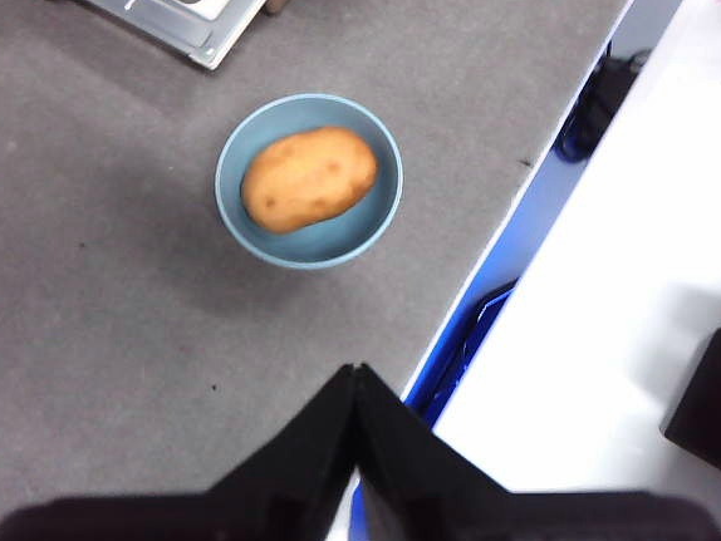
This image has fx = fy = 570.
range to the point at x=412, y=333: 391mm
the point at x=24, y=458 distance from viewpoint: 386mm
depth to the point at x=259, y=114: 377mm
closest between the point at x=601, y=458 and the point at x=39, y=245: The point at x=601, y=458
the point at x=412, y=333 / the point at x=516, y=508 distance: 337mm
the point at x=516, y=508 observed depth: 55mm
